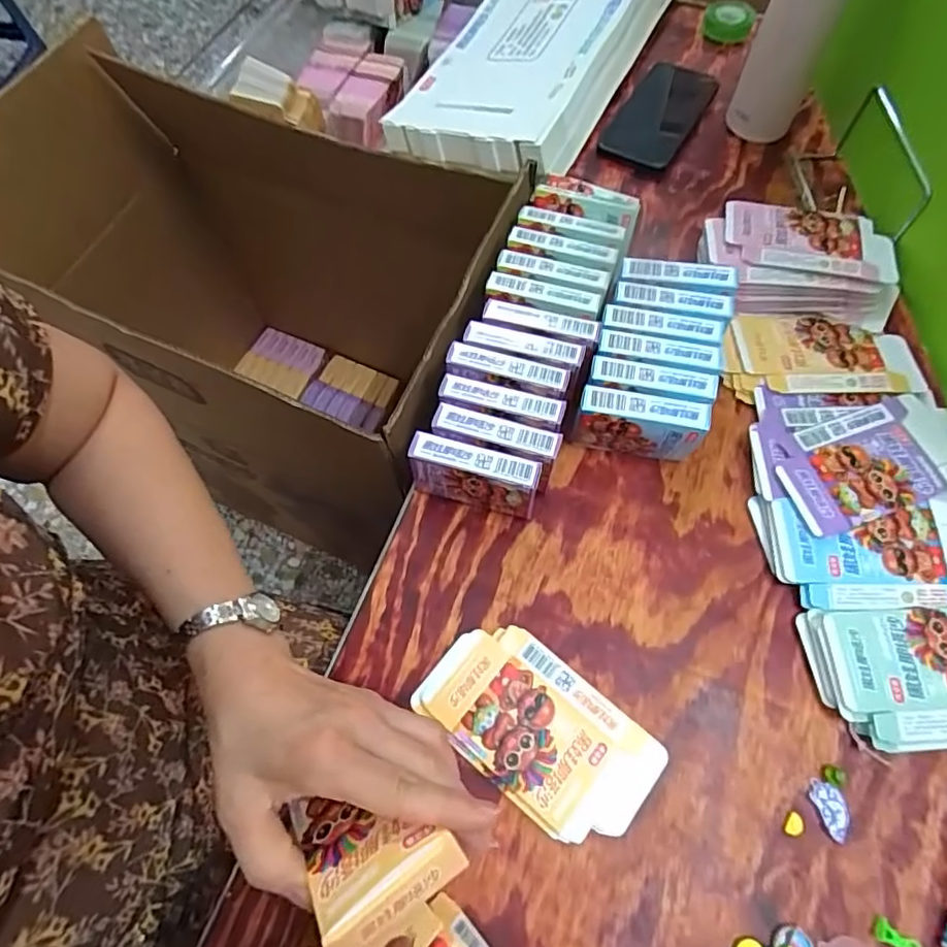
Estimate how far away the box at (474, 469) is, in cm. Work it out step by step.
Edges: (408, 458), (537, 492)
Physical size ≈ 9.9 cm
Size in the image = √((537 − 408)² + (492 − 458)²) = 133 px
Focal length ≈ 600 px
Distance = focal length × physical size / size in the image = 600 × 9.9 / 133 = 44.7 cm
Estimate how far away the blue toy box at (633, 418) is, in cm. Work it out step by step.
Edges: (577, 412), (707, 434)
Physical size ≈ 10.1 cm
Size in the image = √((707 − 577)² + (434 − 412)²) = 132 px
Distance = focal length × physical size / size in the image = 600 × 10.1 / 132 = 45.9 cm
